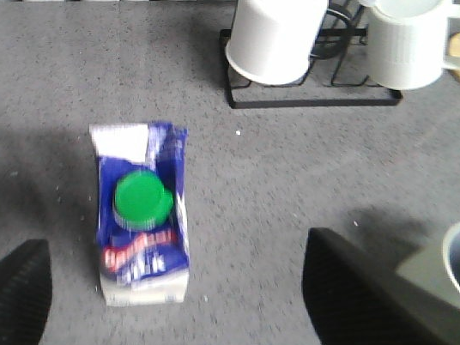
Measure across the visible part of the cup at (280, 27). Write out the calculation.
Actual size ≈ 12.6 cm
Edge pixels: (235, 16), (347, 43)
Size in pixels = sqrt((347 - 235)^2 + (43 - 16)^2) = 115 px
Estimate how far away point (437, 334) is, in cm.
6.3
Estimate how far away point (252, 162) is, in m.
0.503
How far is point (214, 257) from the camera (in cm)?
44.0
